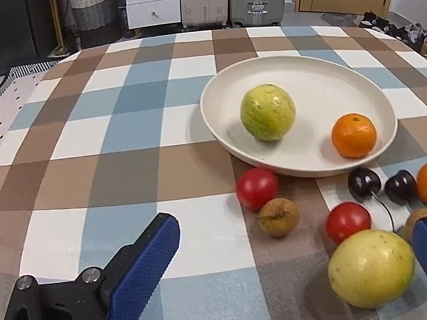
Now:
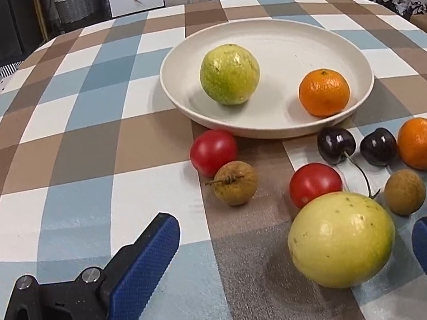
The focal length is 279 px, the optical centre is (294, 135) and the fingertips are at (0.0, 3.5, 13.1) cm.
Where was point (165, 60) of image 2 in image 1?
[204, 93]
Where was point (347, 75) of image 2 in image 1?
[374, 119]
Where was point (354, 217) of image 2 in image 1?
[387, 251]
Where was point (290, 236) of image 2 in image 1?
[332, 265]
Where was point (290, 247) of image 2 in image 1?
[331, 275]
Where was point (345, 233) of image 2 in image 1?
[380, 264]
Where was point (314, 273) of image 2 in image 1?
[351, 296]
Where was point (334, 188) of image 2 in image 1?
[365, 225]
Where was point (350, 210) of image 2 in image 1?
[384, 246]
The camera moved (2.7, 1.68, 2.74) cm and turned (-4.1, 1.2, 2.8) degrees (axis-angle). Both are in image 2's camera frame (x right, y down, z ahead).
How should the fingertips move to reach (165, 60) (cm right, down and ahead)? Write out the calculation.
Same point in image 1: (204, 93)
Lens distortion: too large to triangulate
Depth ≈ 27.4 cm
Right of the camera ≈ -14.1 cm
Down from the camera ≈ -8.2 cm
Offset = (right, down, depth) − fingertips = (-14.1, -8.2, 27.4) − (0.0, 3.5, 13.1) = (-14.1, -11.7, 14.3) cm
Would closing now pinch that exact spot? no
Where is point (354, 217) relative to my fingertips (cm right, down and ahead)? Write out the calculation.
Same point in image 1: (387, 251)
Lens distortion: too large to triangulate
Depth ≈ 13.2 cm
Right of the camera = (x − centre x) × depth / focal length = (354 − 294) × 13.2 / 279 = 2.8 cm
Down from the camera = (y − centre y) × depth / focal length = (217 − 135) × 13.2 / 279 = 3.9 cm
Offset = (right, down, depth) − fingertips = (2.8, 3.9, 13.2) − (0.0, 3.5, 13.1) = (2.8, 0.4, 0.1) cm
Would closing now pinch that exact spot? maybe
